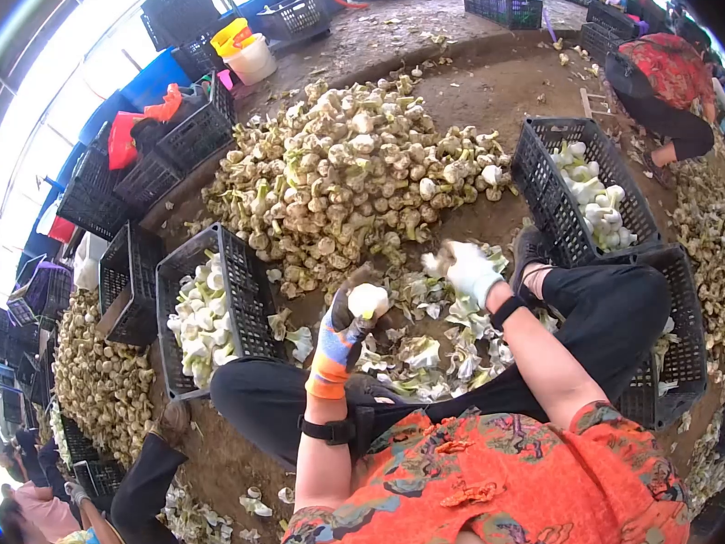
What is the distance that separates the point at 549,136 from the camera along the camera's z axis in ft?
2.16

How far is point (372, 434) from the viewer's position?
386 mm

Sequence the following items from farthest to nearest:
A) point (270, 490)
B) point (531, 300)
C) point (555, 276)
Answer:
point (270, 490) → point (531, 300) → point (555, 276)

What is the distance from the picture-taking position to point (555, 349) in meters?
0.31

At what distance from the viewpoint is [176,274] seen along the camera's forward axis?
764mm

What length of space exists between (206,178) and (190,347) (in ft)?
2.48

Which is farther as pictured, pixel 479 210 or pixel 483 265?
pixel 479 210

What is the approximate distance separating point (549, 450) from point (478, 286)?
26.7 cm

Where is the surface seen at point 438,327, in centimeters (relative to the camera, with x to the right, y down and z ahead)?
(19.9, 14.5, 71.5)

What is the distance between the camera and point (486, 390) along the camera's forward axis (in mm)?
414

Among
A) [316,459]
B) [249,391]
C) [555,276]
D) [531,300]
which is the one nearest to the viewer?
[316,459]

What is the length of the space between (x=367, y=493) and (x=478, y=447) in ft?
0.41

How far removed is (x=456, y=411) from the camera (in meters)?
0.39

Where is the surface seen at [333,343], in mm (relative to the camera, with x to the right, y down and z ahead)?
(-37, 90, 349)

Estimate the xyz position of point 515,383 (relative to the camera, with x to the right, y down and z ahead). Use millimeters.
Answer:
(266, 189, 411)

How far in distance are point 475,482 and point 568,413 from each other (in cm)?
16.3

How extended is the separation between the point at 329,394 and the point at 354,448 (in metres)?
0.10

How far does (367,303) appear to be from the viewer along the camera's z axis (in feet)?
1.17

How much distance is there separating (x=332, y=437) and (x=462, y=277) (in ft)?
1.01

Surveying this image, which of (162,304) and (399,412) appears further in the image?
(162,304)

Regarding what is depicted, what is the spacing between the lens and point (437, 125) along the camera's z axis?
900 mm

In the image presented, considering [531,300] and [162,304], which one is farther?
[162,304]

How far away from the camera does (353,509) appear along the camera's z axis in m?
0.20
